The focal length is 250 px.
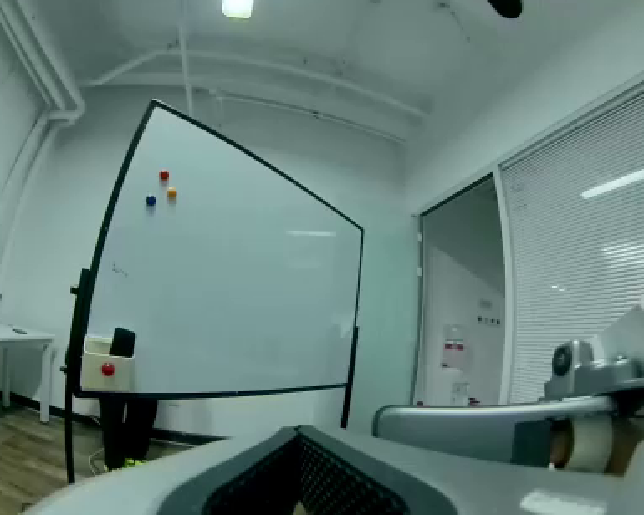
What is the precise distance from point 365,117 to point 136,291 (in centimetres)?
299.9

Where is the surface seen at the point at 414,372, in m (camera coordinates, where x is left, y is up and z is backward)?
(-0.881, -1.031, -2.152)

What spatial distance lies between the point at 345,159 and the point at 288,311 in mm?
2188

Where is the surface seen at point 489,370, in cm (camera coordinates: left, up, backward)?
(-172.7, -105.7, -219.0)

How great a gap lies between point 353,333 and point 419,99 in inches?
104.95

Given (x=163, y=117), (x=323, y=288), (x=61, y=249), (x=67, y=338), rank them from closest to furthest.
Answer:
(x=163, y=117), (x=323, y=288), (x=67, y=338), (x=61, y=249)

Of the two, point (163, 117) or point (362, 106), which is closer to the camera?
point (163, 117)

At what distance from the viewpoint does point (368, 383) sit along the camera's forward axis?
1.980 metres

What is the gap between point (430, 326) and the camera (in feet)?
7.881

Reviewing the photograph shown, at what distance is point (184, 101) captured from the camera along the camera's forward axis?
233.4 cm

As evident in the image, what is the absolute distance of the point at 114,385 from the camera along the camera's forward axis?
41.1 centimetres

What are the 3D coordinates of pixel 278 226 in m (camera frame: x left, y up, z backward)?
(0.172, 0.128, -1.018)

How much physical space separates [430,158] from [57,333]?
151.28 inches

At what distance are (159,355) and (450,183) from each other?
8.204 feet

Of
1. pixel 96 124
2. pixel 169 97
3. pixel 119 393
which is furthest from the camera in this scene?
pixel 169 97

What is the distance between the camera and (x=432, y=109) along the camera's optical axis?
2.601 m

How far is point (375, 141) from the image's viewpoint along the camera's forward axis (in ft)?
9.785

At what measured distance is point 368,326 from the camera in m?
2.105

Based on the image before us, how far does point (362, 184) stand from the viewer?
270.7cm

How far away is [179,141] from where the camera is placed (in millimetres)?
737

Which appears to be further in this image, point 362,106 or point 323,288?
point 362,106

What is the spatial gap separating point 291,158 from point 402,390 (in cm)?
246.5

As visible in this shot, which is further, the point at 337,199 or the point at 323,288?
the point at 337,199
